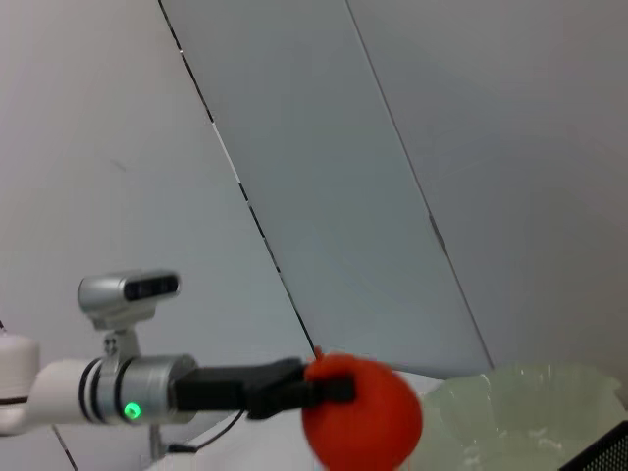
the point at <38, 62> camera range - 83 cm.
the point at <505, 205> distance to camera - 56 cm.
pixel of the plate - <519, 413>
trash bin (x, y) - Not in the image.
